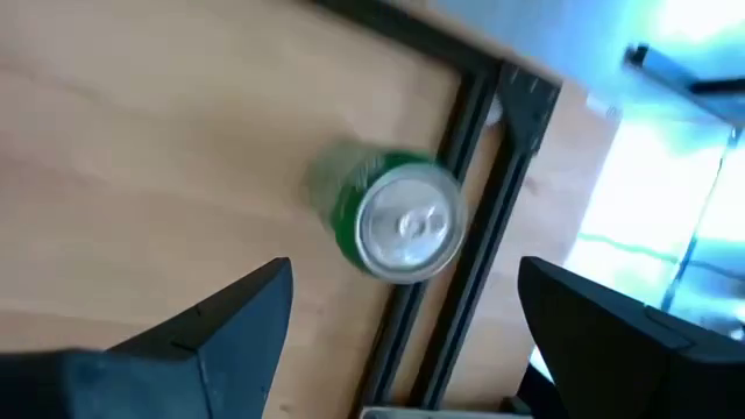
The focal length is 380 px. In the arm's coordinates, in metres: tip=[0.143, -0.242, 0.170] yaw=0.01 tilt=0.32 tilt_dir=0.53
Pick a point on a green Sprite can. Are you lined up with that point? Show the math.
Green Sprite can: at (387, 201)
Spot straight below the gripper: (357, 224)
Error right in the picture ≈ 0.014 m
Error up in the picture ≈ 0.009 m
Picture right, in the arm's axes = (cos(yaw), sin(yaw)) = (cos(0.01), sin(0.01)) = (1.000, 0.010)
Picture up, in the arm's axes = (-sin(yaw), cos(yaw)) = (-0.010, 1.000)
Move = error right × picture right + error up × picture up = 0.014 × (1.000, 0.010) + 0.009 × (-0.010, 1.000) = (0.014, 0.009) m
Goal = tip + move = (0.143, -0.242) + (0.014, 0.009) = (0.157, -0.233) m
Distance to move = √(0.014² + 0.009²) = 0.017 m
Lined up (within 0.02 m)? 0.017 < 0.02, so yes
